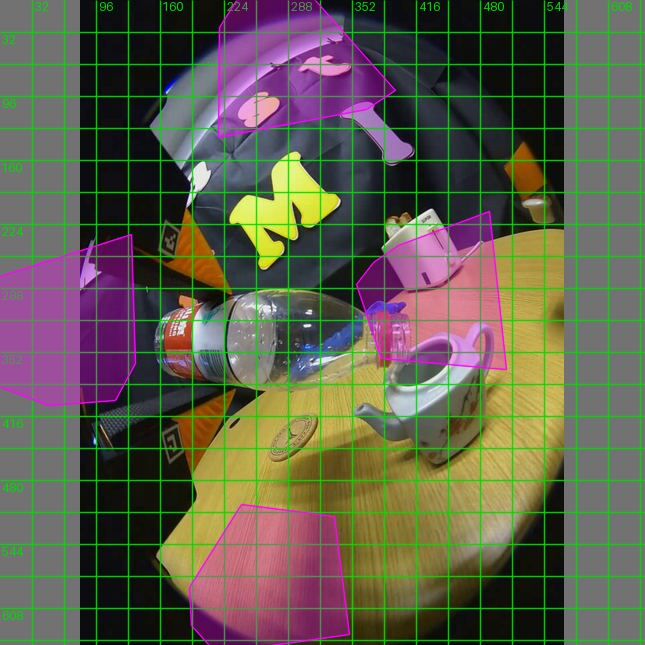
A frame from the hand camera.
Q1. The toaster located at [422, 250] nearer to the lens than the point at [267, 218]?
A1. Yes

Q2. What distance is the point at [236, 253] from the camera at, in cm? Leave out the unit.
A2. 65.3

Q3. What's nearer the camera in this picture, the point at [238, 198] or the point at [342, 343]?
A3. point at [342, 343]

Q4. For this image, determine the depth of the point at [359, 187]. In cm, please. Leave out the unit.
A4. 53.8

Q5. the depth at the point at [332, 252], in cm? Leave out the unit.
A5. 58.6

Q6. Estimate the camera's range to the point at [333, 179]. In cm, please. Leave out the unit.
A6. 55.2

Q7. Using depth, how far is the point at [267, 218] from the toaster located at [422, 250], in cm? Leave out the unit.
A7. 52.9

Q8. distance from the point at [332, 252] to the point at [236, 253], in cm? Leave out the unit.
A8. 37.1

